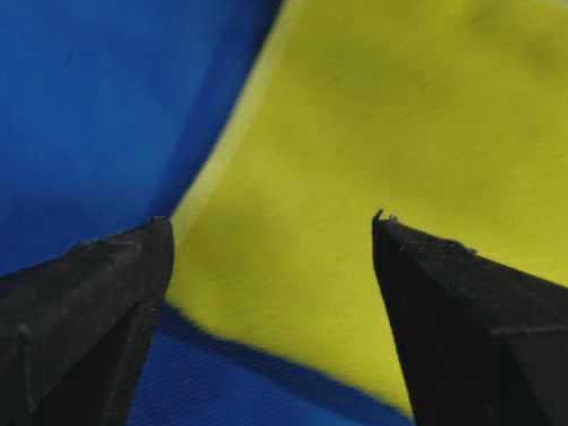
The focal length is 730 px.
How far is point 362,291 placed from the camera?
0.621ft

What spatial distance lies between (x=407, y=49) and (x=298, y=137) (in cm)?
4.3

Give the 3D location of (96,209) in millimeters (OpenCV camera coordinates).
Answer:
(-50, -1, 193)

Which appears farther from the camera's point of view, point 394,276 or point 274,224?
point 274,224

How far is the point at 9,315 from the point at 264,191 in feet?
0.381

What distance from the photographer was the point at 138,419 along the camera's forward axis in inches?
7.00

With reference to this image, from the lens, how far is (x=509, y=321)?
0.086 meters

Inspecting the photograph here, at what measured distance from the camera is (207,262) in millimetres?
189

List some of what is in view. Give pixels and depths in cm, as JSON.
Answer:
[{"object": "yellow towel", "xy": [429, 136], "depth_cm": 20.5}]

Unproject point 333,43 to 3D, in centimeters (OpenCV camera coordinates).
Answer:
(1.5, -5.0, 21.3)

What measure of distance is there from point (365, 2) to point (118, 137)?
0.083m

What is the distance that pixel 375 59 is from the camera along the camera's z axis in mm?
212

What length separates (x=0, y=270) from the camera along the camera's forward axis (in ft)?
0.606

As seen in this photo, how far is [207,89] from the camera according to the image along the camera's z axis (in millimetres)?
206

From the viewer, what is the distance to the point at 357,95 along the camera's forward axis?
0.684 ft

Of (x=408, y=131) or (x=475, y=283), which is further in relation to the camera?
(x=408, y=131)

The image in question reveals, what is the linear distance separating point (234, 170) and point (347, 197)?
32 millimetres
